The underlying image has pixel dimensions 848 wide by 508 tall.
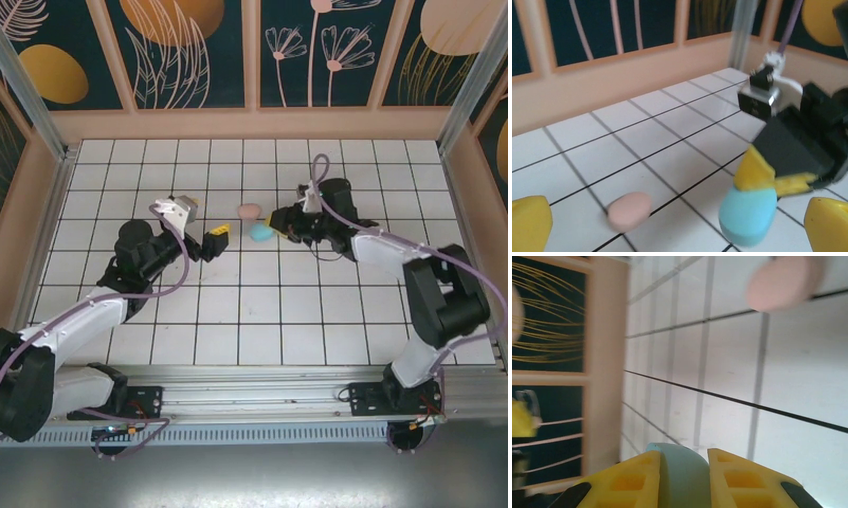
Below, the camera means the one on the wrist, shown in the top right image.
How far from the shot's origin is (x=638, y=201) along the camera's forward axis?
349 millimetres

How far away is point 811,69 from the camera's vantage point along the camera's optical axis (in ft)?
2.356

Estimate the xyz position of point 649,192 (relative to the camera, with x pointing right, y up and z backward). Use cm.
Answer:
(-4.7, -10.0, -39.3)

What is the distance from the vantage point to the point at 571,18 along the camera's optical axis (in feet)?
1.517

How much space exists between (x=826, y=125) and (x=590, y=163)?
14.12 inches

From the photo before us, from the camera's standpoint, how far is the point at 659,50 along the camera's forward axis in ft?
2.112

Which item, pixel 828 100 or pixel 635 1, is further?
pixel 635 1

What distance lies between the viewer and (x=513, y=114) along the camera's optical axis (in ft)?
1.535

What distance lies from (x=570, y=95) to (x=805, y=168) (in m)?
0.474

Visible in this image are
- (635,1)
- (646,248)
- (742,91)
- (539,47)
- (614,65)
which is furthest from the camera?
(614,65)

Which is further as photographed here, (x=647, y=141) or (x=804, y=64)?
(x=804, y=64)

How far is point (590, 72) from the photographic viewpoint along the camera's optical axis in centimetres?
53.9

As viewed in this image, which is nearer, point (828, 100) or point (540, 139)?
point (828, 100)

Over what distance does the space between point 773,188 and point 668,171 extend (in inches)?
9.27

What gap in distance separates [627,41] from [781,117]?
43.8cm

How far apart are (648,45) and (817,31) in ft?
1.481

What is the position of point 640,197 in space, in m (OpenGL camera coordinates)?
(-0.054, -0.098, -0.355)

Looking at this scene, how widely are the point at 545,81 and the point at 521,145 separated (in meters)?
0.127

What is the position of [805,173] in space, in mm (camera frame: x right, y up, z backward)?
(98, -37, -202)

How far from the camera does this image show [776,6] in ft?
2.387

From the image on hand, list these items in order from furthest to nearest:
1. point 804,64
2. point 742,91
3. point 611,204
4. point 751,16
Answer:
point 751,16 > point 804,64 > point 611,204 > point 742,91

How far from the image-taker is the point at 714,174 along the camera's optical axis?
436 millimetres

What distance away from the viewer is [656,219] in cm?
35.6
